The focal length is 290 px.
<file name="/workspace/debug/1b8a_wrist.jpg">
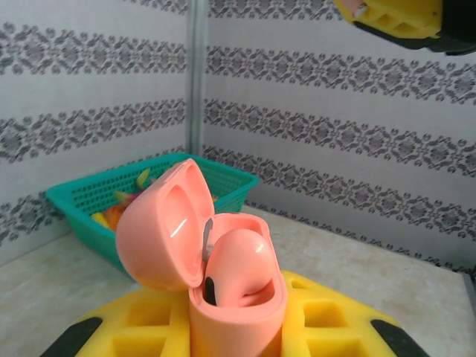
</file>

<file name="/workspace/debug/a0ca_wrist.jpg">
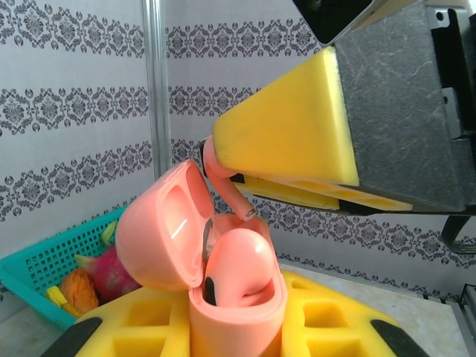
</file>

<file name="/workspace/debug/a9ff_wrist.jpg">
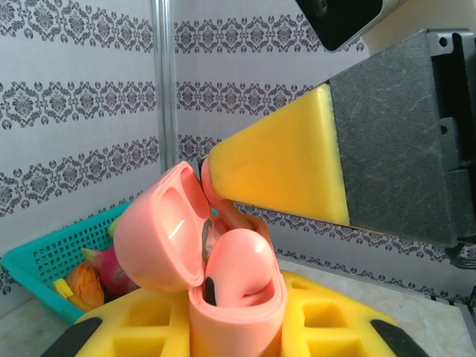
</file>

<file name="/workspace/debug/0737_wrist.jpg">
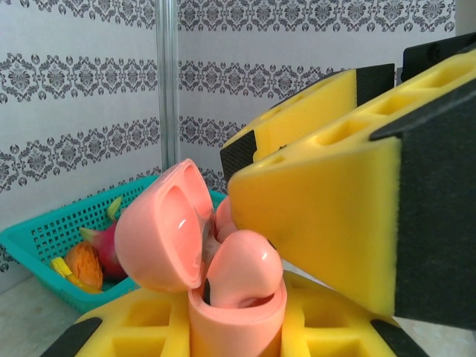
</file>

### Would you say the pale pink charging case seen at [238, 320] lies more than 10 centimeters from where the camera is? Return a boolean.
False

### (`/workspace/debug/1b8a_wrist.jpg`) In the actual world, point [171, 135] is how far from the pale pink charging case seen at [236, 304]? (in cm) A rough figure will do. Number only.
76

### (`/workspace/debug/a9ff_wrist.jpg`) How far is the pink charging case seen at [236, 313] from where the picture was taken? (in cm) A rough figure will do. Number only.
6

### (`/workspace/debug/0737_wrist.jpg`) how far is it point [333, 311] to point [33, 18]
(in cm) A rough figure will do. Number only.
58

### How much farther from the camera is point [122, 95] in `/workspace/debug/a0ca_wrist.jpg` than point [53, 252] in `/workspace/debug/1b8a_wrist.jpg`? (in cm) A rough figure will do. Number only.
14

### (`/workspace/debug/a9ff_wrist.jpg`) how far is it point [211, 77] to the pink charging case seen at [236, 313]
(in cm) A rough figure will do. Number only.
70

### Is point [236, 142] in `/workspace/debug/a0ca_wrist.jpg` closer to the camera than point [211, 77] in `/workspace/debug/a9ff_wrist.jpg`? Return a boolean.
True

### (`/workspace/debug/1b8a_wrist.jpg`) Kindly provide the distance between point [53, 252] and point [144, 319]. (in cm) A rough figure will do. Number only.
56

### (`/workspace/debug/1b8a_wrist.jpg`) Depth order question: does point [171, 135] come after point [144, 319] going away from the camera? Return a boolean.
True

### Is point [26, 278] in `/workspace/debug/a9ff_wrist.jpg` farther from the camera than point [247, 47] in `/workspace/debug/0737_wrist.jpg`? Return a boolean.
False

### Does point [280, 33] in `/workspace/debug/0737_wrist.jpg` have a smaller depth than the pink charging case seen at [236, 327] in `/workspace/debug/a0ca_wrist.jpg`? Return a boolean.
False

